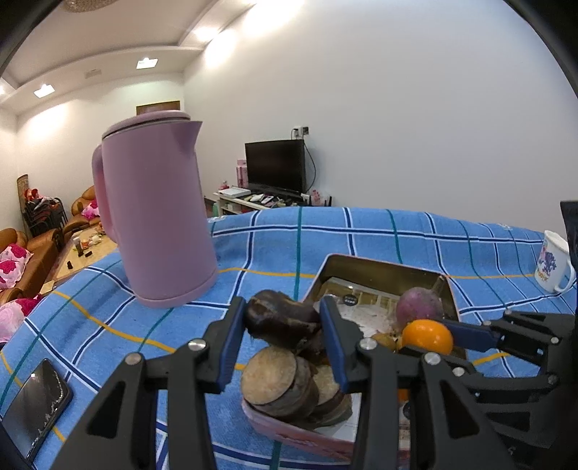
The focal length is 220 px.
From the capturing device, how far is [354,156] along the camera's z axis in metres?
1.415

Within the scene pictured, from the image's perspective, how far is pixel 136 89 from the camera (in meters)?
2.573

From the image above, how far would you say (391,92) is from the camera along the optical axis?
3.340 ft

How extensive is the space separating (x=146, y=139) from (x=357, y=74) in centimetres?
158.5

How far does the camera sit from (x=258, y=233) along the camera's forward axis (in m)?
0.349

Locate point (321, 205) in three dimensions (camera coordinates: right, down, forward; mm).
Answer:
(280, -304, 1579)

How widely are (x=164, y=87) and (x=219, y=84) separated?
1736 millimetres

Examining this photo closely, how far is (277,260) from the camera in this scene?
1.060ft

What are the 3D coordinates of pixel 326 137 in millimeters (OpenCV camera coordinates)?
(332, -844, 1531)

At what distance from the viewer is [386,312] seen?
22.2cm

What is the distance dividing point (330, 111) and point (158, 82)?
3.693 m

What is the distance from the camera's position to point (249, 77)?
186.6 centimetres

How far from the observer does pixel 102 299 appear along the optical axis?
0.228m

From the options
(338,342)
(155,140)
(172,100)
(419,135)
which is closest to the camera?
(338,342)

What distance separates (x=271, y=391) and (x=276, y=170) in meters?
1.918

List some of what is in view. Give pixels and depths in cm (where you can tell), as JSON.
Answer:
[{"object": "mug", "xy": [555, 262]}, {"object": "dark taro", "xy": [283, 320], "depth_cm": 10.0}]

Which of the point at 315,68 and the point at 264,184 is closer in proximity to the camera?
the point at 315,68

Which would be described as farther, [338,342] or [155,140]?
[155,140]
